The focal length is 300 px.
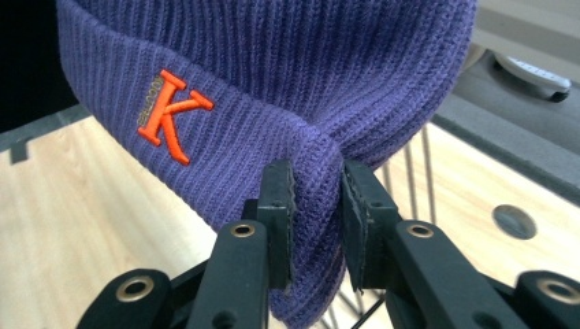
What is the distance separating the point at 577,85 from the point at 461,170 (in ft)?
5.472

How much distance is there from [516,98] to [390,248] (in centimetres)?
178.0

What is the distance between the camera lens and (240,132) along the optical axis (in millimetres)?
121

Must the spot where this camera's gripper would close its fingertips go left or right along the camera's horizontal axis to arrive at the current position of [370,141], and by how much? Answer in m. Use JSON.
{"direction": "right", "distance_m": 0.017}

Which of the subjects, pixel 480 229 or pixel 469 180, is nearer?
pixel 480 229

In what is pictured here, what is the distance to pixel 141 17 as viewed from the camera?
5.29 inches

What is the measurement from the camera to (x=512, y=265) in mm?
331

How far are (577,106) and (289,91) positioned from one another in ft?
6.185

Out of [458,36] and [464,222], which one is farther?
[464,222]

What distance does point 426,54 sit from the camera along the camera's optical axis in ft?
0.307

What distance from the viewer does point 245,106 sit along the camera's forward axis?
0.398ft

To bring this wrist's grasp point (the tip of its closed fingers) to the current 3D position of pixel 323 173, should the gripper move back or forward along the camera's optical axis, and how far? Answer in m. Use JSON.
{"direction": "back", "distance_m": 0.023}

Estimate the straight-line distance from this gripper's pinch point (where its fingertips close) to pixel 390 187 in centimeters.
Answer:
31.7

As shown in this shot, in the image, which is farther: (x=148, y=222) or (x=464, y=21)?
(x=148, y=222)

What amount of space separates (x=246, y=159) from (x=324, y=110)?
35 mm

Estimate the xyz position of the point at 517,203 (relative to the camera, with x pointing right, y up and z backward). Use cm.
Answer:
(29.8, -5.1, -38.5)

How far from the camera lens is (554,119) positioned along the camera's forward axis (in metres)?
1.336

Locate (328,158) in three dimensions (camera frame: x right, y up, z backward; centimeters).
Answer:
(1.2, 0.2, -9.0)

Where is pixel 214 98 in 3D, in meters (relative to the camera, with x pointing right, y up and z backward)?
(-0.033, 0.029, -0.129)

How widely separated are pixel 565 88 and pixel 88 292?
6.146ft

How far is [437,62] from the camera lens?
0.306 feet

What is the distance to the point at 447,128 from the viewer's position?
1309mm

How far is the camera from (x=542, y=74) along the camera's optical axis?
54.57 inches

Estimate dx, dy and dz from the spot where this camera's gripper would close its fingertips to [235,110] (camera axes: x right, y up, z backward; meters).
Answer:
(-0.031, 0.029, -0.011)

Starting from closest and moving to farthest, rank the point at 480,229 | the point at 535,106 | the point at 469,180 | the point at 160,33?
the point at 160,33 → the point at 480,229 → the point at 469,180 → the point at 535,106

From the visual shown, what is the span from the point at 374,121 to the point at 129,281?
0.078 metres

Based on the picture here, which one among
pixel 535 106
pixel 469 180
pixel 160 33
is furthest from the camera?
pixel 535 106
